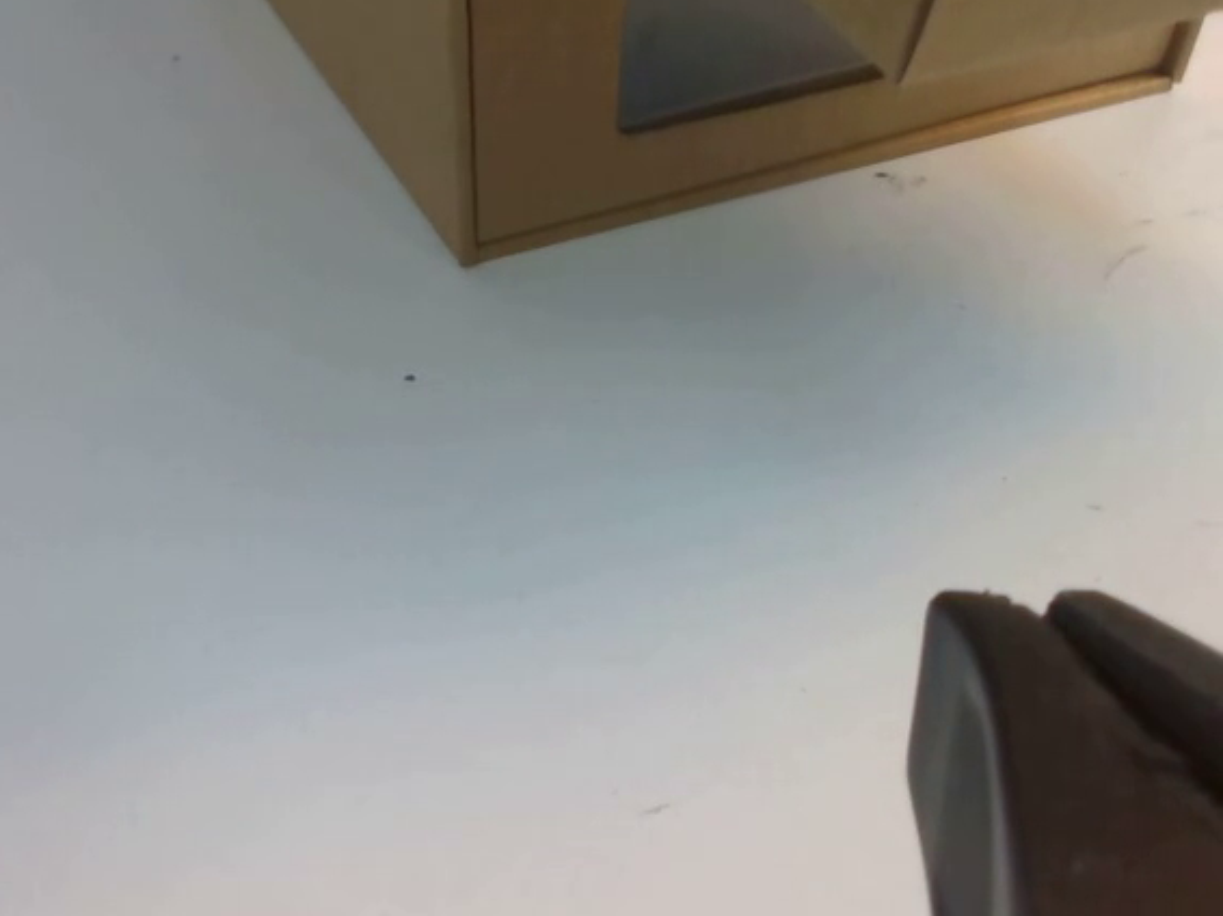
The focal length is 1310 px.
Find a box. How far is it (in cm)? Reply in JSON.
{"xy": [571, 57], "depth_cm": 36.8}
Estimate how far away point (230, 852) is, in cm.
25.2
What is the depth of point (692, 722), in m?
0.273
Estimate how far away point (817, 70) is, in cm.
41.7
